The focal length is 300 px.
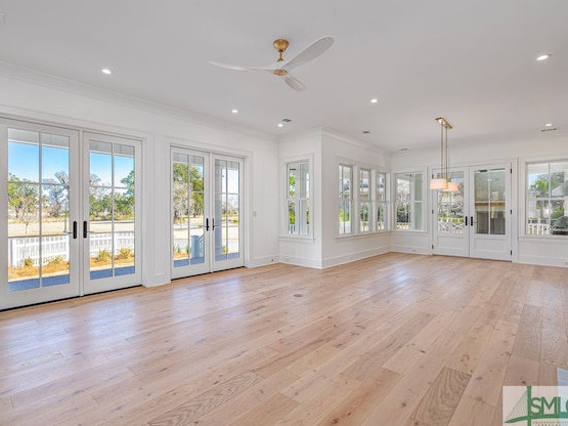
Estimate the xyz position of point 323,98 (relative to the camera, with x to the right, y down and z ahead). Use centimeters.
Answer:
(61, -175, 457)

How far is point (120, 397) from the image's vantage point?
1947mm

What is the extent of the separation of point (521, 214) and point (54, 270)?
8.96 m

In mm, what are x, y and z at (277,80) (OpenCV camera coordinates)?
(-83, -1729, 3873)

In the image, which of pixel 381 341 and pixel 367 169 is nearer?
pixel 381 341

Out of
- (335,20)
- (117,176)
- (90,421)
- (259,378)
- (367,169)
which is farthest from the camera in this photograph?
(367,169)

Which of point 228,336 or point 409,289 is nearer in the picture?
point 228,336

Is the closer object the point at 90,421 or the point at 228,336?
the point at 90,421

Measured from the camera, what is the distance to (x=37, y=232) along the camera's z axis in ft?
12.5

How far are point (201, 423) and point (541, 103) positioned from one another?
20.5 ft

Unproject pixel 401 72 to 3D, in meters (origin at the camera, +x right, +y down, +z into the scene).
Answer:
(1.45, -1.74, 3.70)

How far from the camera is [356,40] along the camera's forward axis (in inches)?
118

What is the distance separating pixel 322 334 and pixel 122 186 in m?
3.69

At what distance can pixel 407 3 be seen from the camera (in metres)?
2.47

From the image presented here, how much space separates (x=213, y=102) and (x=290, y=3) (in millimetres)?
2559

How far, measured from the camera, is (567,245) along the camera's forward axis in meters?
6.33

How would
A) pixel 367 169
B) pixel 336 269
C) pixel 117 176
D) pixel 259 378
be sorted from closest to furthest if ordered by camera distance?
pixel 259 378
pixel 117 176
pixel 336 269
pixel 367 169

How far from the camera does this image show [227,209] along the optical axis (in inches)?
237

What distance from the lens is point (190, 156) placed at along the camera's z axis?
17.8 ft

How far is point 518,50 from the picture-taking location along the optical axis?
126 inches

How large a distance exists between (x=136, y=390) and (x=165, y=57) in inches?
129

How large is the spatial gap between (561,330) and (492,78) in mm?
3026

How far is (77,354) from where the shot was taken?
252 cm
